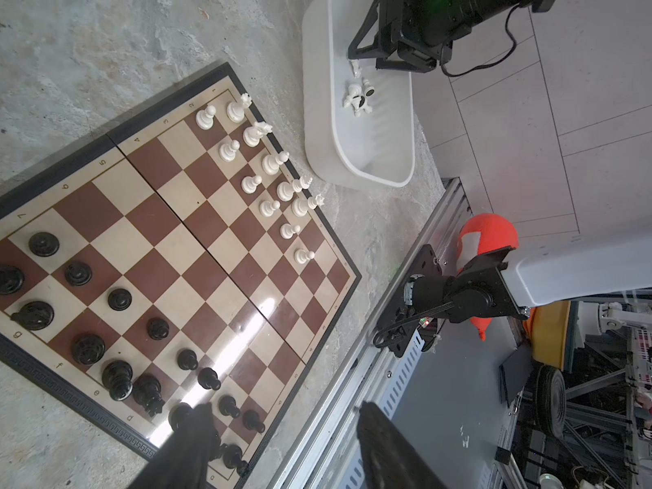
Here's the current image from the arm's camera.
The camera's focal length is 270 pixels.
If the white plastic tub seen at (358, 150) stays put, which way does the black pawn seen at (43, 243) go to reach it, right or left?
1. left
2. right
2.
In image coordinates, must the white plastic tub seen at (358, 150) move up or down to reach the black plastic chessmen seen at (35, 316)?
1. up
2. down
2.
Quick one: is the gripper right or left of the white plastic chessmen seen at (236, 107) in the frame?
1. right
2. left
1.
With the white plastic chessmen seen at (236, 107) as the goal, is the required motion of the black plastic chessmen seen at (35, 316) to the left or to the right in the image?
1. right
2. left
1.
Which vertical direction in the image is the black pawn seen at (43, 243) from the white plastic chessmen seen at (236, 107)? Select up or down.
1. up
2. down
2.
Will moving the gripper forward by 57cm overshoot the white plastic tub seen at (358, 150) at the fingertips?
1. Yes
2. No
1.
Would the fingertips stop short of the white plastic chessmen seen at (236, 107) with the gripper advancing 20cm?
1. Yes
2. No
1.
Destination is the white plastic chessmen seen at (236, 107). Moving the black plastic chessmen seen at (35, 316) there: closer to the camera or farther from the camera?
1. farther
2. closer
1.
